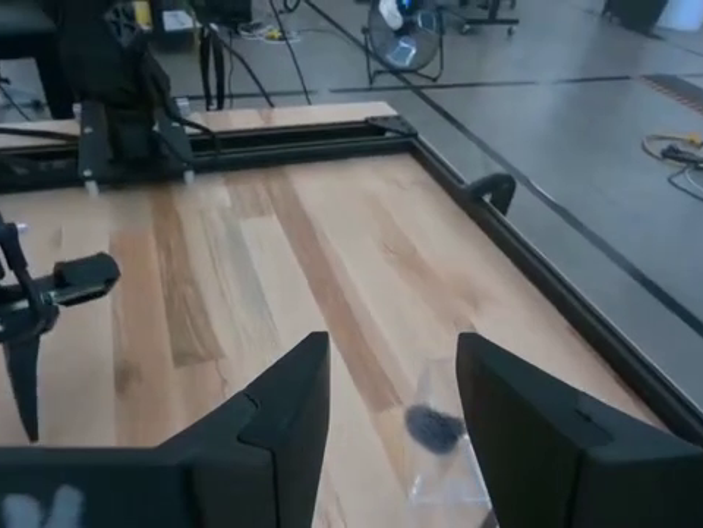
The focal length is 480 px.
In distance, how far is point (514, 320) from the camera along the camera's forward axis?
454mm

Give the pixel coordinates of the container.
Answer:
(443,470)

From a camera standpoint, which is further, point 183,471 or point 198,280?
point 198,280

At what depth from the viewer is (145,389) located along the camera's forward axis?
1.166 feet

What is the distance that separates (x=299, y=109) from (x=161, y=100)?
25.4cm

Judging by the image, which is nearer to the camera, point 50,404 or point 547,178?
point 50,404

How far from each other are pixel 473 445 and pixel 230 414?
52mm

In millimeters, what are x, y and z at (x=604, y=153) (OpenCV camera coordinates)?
(1448, -634, 2730)

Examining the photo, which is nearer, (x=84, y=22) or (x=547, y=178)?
(x=84, y=22)

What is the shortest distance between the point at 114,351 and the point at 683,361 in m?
1.816

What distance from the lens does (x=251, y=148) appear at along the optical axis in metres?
0.622

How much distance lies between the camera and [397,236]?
0.534 m

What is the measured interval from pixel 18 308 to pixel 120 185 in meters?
0.306

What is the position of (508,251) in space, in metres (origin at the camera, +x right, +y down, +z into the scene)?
(0.174, -0.014, 0.528)

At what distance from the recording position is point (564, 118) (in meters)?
3.052

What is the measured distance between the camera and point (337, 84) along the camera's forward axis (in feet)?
10.093

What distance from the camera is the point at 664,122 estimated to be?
317.5cm

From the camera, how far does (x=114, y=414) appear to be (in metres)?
0.337
